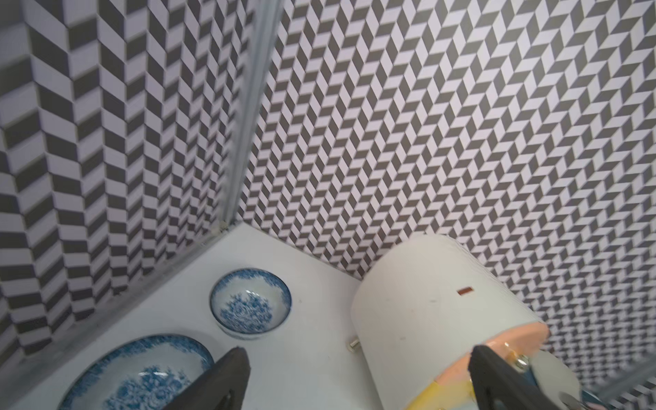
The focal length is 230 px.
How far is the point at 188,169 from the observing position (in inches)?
16.81

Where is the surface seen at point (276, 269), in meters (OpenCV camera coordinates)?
(-0.114, 0.138, 0.528)

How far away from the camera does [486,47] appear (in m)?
0.396

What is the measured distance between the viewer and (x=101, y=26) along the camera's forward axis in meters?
0.233

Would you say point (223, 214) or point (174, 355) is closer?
point (174, 355)

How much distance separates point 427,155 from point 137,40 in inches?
18.56

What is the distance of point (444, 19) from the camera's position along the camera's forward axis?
39.5 centimetres

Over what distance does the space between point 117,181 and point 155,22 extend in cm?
17.6

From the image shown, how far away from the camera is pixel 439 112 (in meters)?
0.450

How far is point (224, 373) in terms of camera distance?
0.076 m

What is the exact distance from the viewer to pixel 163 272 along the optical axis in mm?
433

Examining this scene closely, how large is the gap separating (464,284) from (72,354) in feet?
1.598

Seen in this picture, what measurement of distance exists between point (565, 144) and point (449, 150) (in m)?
0.212

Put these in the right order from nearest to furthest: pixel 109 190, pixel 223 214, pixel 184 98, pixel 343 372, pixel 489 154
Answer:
pixel 109 190
pixel 184 98
pixel 343 372
pixel 489 154
pixel 223 214

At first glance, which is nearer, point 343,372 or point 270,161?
point 343,372

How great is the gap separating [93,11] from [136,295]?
0.343m

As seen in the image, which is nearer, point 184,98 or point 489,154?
point 184,98

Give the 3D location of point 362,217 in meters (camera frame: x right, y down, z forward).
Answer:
(0.089, 0.030, 0.570)

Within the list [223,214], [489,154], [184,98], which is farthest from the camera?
[223,214]

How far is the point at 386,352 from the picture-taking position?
29.0 centimetres

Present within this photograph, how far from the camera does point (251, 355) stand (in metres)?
0.360

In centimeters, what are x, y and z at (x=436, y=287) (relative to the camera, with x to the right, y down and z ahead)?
(14.0, 10.0, 28.4)

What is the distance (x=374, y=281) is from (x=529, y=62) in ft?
1.456
